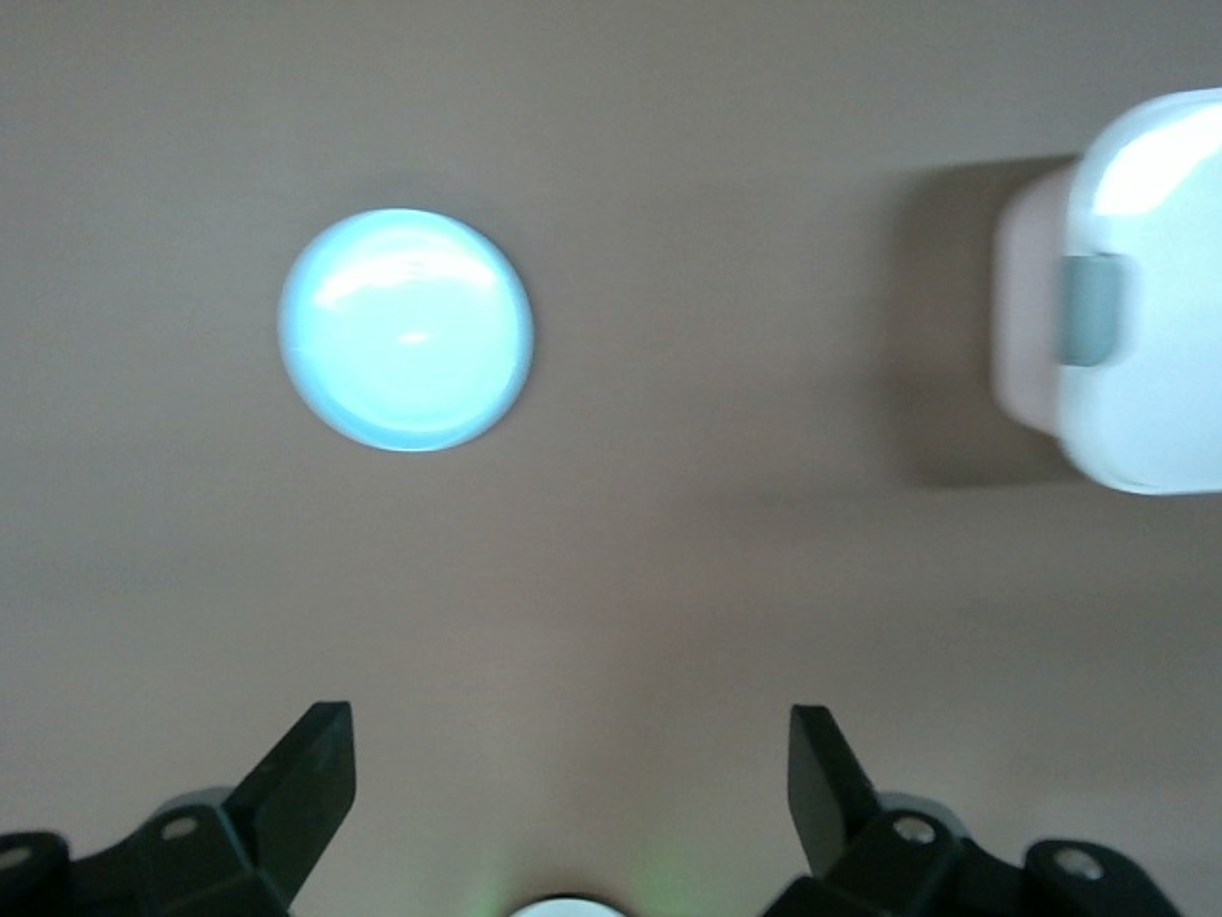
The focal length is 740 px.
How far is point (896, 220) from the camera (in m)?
0.572
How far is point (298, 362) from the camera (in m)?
0.576
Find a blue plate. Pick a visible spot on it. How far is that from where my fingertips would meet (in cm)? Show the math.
Where the fingertips would meet: pixel (570, 746), depth ~ 16.4 cm
Blue plate: pixel (405, 331), depth ~ 57.9 cm
Ahead = object depth - fingertip depth = 57.9 - 16.4 = 41.5 cm
Right of the fingertips ~ -15.5 cm
Down from the fingertips ~ -16.8 cm
Total distance = sqrt(ahead**2 + right**2 + down**2) = sqrt(41.5**2 + (-15.5)**2 + (-16.8)**2) = 47.4 cm
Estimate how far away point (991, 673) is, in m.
0.655
